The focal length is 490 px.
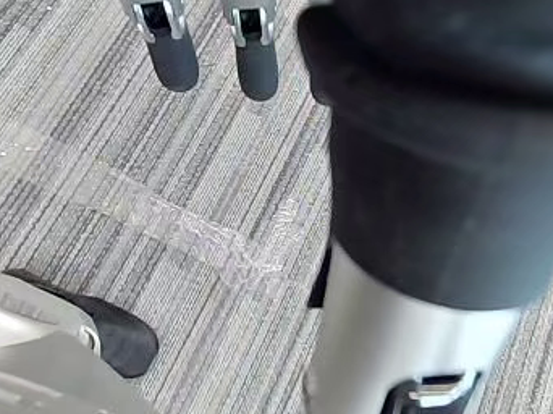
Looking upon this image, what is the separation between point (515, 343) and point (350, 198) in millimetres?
713

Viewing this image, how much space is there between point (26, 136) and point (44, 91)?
0.056m

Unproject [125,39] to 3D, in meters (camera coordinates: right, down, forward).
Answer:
(-0.184, -0.207, 0.608)

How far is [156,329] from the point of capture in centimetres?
57.4

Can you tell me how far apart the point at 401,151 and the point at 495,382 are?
708 millimetres

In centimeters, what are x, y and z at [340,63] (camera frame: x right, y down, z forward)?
(0.9, -2.1, 6.9)

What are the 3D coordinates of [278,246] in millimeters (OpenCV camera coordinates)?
(4, 48, 619)

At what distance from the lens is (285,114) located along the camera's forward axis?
0.644 metres

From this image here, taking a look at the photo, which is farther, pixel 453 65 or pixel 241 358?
pixel 241 358

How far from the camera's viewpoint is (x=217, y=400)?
57.8cm

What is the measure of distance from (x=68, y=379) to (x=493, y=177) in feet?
0.695

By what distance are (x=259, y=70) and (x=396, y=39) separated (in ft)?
0.454

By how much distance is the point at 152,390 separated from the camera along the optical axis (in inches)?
22.20

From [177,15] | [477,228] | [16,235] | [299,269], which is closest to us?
[477,228]

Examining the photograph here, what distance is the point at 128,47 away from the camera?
1.991ft

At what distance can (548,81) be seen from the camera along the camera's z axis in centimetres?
5.8

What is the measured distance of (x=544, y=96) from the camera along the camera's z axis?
2.36 inches

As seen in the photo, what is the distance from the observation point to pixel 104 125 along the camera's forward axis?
58.8cm

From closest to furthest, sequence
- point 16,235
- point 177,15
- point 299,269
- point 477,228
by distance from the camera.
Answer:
point 477,228, point 177,15, point 16,235, point 299,269

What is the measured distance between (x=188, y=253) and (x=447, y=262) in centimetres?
53.0

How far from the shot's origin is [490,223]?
0.074 meters

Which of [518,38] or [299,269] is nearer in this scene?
[518,38]

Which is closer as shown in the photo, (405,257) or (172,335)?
(405,257)
